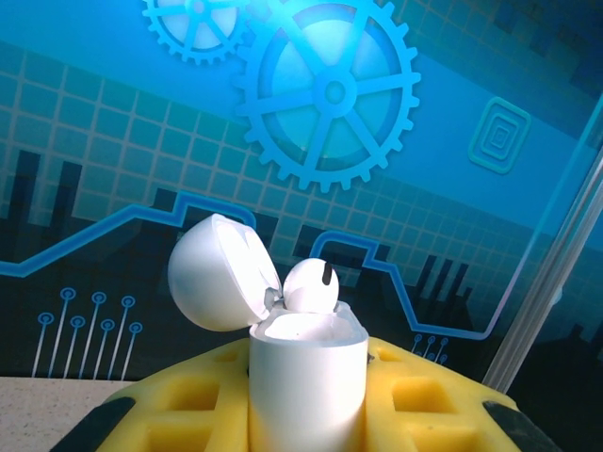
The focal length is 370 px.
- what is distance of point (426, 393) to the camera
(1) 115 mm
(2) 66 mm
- 2
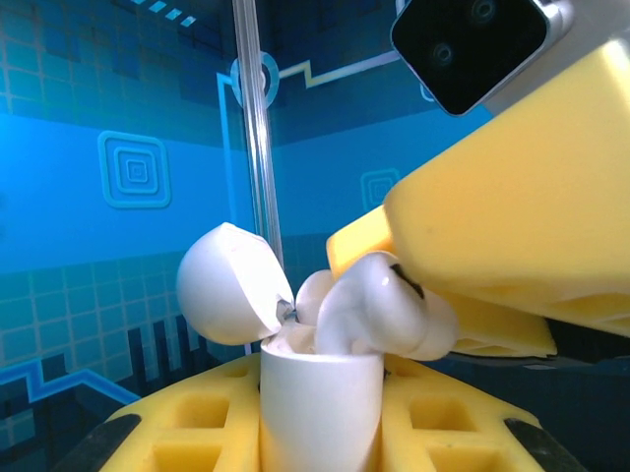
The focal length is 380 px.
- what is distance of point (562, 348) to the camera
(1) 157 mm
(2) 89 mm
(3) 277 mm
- 2
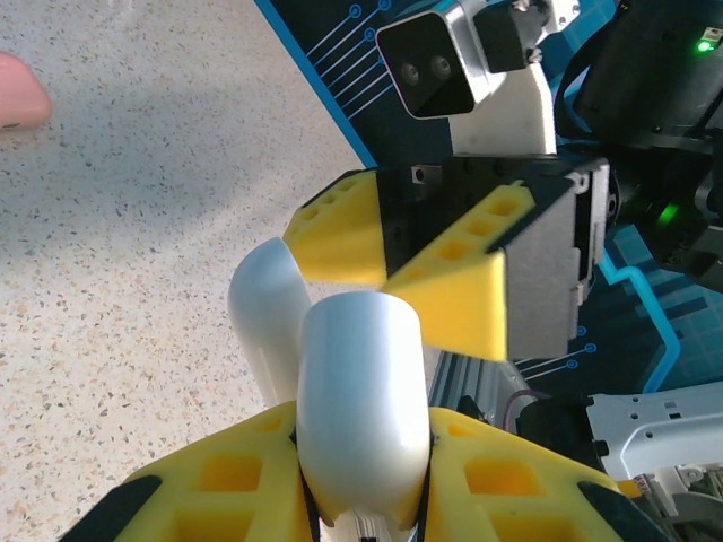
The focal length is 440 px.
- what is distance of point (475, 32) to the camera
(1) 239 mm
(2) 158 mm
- 2
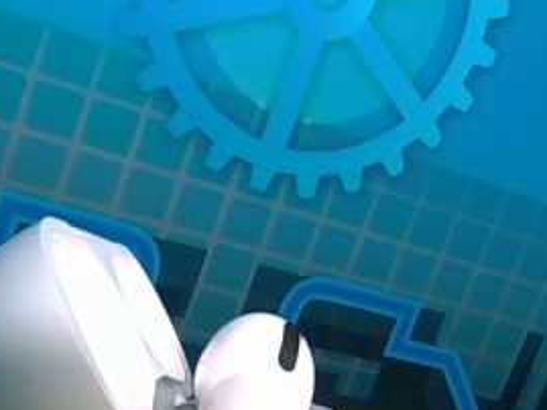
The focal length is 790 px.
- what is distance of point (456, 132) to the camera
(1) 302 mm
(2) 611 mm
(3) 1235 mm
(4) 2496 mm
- 2
